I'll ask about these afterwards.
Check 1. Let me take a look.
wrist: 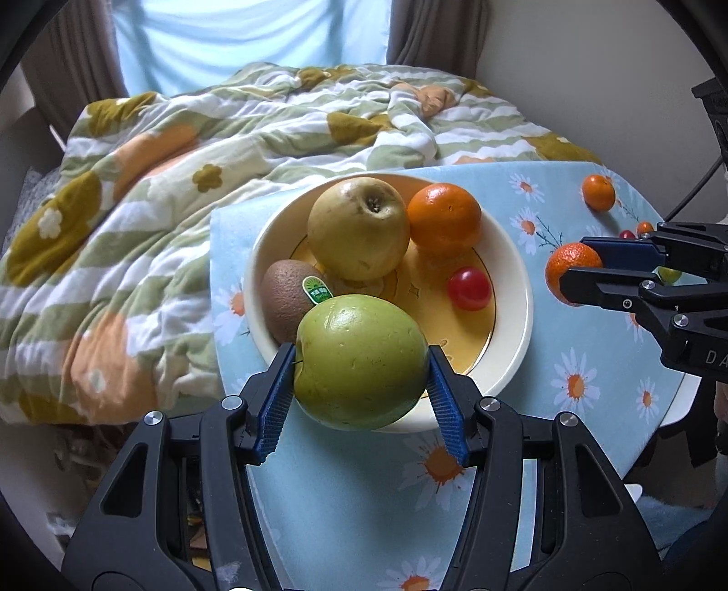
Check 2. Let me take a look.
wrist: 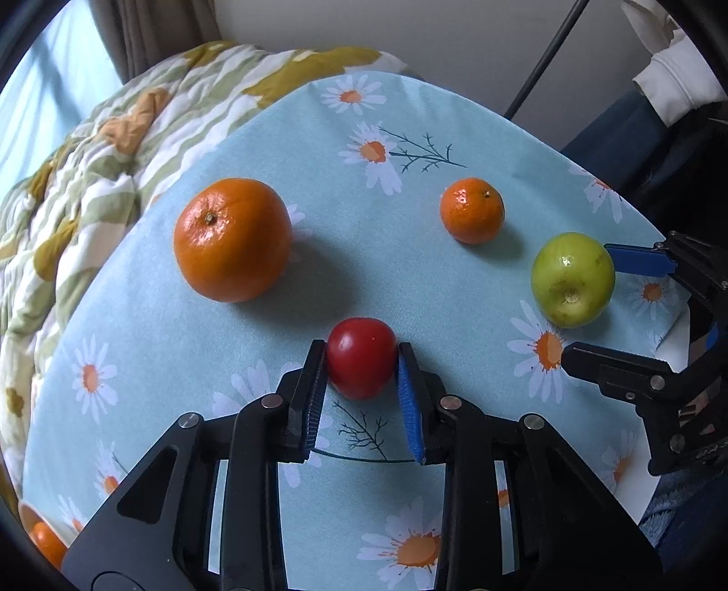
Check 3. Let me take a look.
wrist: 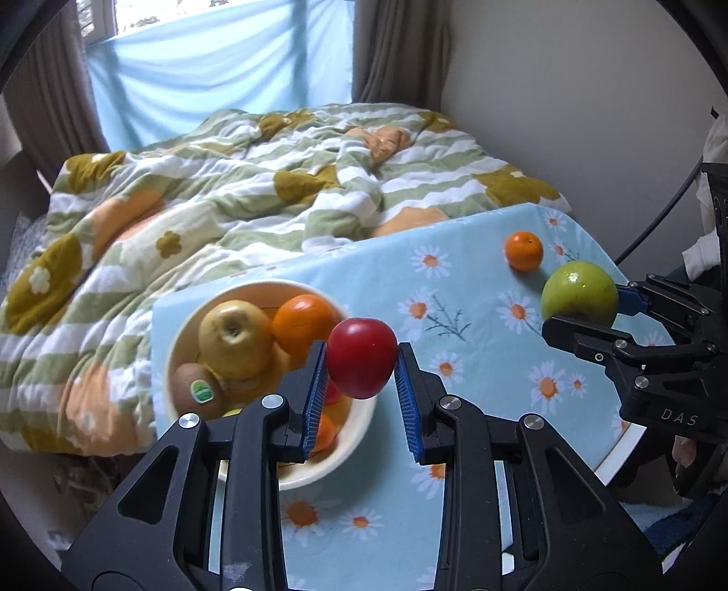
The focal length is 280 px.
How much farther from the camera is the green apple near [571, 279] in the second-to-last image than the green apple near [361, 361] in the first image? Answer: 26 millimeters
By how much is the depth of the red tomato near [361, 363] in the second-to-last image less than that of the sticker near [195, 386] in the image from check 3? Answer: 93 millimeters
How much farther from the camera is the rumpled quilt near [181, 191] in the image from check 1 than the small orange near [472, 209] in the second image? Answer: 335 millimeters
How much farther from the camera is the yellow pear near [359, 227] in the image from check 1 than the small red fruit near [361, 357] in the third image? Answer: 58 millimeters
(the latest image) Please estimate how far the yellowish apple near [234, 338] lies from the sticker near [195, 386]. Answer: 59 millimeters
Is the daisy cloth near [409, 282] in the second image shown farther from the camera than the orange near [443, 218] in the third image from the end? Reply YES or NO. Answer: NO
